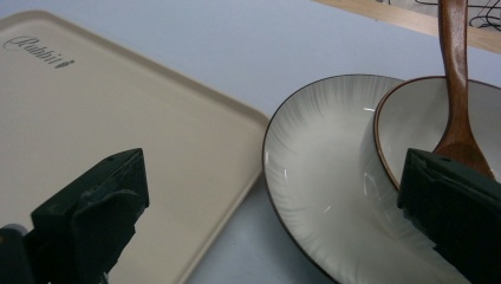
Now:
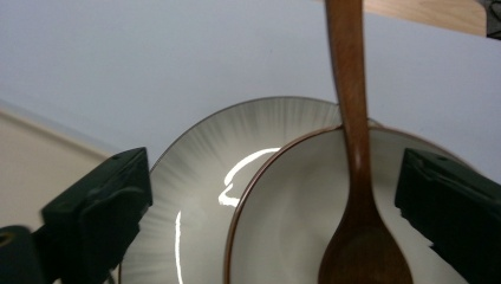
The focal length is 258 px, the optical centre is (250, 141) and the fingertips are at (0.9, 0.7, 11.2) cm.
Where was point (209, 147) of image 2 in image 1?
[316, 105]
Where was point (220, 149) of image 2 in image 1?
[323, 108]
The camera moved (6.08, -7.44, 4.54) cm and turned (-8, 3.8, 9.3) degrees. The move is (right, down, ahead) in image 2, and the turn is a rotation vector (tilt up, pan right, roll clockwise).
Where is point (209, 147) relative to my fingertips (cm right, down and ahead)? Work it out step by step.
Same point in image 1: (316, 105)
Lens distortion: small
Without the rotation = (316, 105) rotated by (8, -3.8, -9.3) degrees = (290, 59)
Parallax in y = 59 - 147 = -88 px
Pixels from centre = 59 - 141 = -82 px
Depth = (focal length × move down - pixels from centre × move ahead) / parallax = (258 × (-7.44) - (-82) × 4.54) / (-88) = (-1919.52 - (-372.28)) / (-88) = -1547.24 / (-88) = 17.6 cm
Right of the camera = (x - centre x) × depth / focal length = (209 - 250) × 17.6 / 258 = -2.8 cm
Down from the camera = (y - centre y) × depth / focal length = (147 - 141) × 17.6 / 258 = 0.4 cm
Offset = (right, down, depth) - fingertips = (-2.8, 0.4, 17.6) - (0.9, 0.7, 11.2) = (-3.7, -0.3, 6.4) cm
If I closed now, would that point be between the fingertips? no
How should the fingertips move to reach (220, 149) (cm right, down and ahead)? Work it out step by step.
Same point in image 1: (323, 108)
Lens distortion: small
Without the rotation = (323, 108) rotated by (8, -3.8, -9.3) degrees = (298, 61)
Parallax in y = 61 - 149 = -88 px
Pixels from centre = 61 - 141 = -80 px
Depth = (focal length × move down - pixels from centre × move ahead) / parallax = (258 × (-7.44) - (-80) × 4.54) / (-88) = (-1919.52 - (-363.2)) / (-88) = -1556.32 / (-88) = 17.7 cm
Right of the camera = (x - centre x) × depth / focal length = (220 - 250) × 17.7 / 258 = -2.1 cm
Down from the camera = (y - centre y) × depth / focal length = (149 - 141) × 17.7 / 258 = 0.5 cm
Offset = (right, down, depth) - fingertips = (-2.1, 0.5, 17.7) - (0.9, 0.7, 11.2) = (-3.0, -0.2, 6.5) cm
If I closed now, would that point be between the fingertips? no
